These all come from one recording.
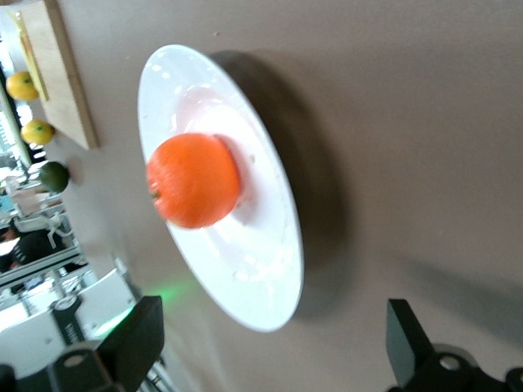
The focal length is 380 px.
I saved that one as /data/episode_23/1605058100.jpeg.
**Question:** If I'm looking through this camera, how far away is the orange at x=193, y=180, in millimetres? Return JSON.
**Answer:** {"result_mm": 256}

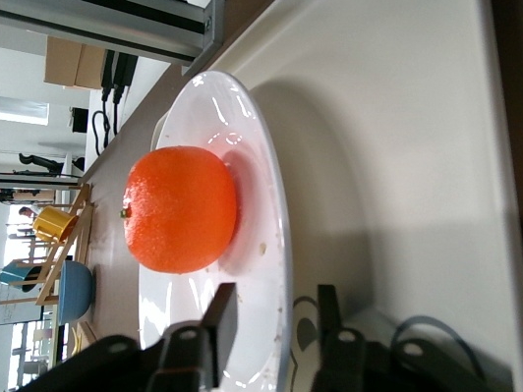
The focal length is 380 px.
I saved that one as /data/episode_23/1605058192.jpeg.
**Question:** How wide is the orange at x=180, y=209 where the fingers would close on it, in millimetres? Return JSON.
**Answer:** {"result_mm": 62}

